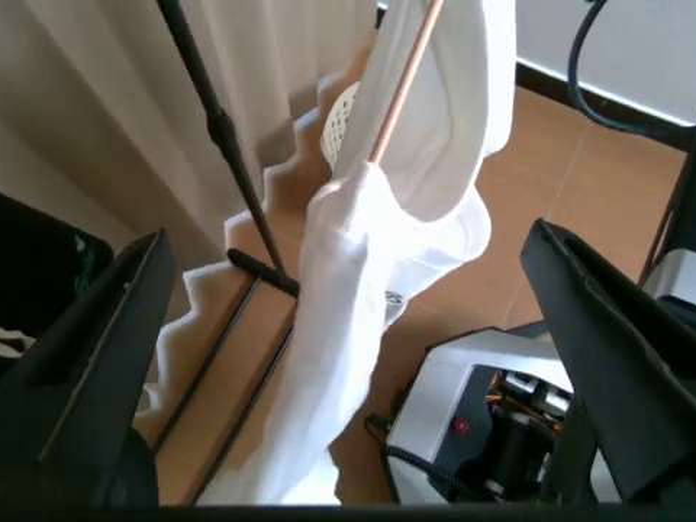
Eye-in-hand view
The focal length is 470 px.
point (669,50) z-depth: 121.4 centimetres
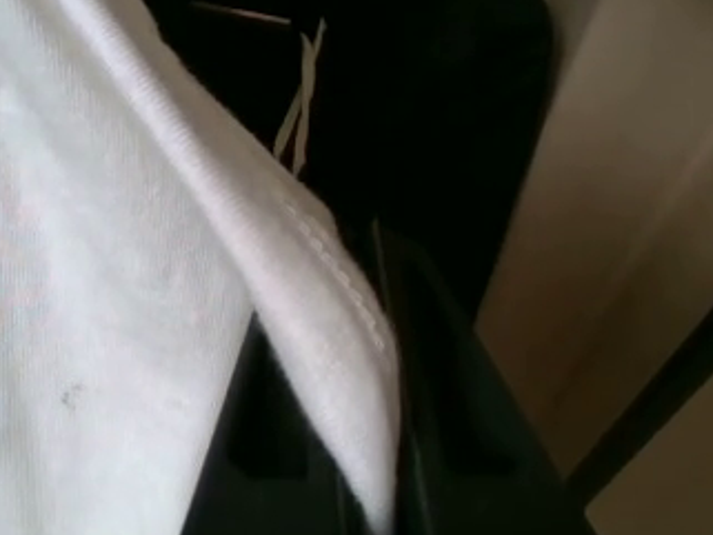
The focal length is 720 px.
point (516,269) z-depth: 73.0 centimetres
